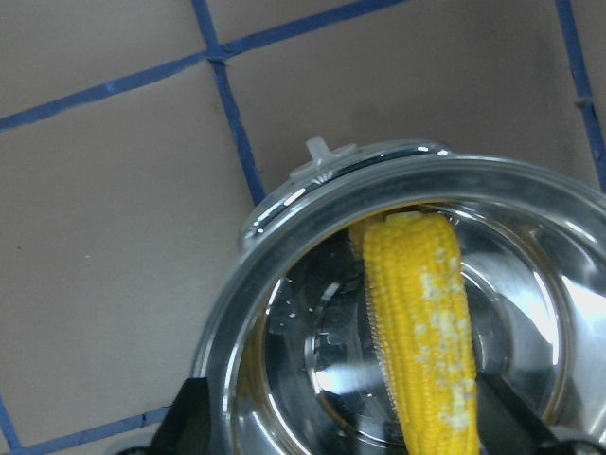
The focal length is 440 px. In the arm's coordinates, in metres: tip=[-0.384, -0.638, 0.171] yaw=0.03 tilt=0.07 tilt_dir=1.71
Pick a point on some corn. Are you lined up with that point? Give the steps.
Corn: at (418, 302)
Spot straight below the gripper: (328, 310)
Offset right in the picture ≈ 0.045 m
Offset up in the picture ≈ 0.015 m
Picture right, in the arm's axes = (cos(yaw), sin(yaw)) = (cos(0.03), sin(0.03)) = (1.000, 0.030)
Picture up, in the arm's axes = (-sin(yaw), cos(yaw)) = (-0.030, 1.000)
Move = offset right · picture right + offset up · picture up = 0.045 · (1.000, 0.030) + 0.015 · (-0.030, 1.000) = (0.045, 0.016) m
Target = tip + move = (-0.384, -0.638) + (0.045, 0.016) = (-0.339, -0.622) m
Length of the move = √(0.045² + 0.016²) = 0.048 m
Lined up (within 0.02 m)? 0.048 ≥ 0.02, so no
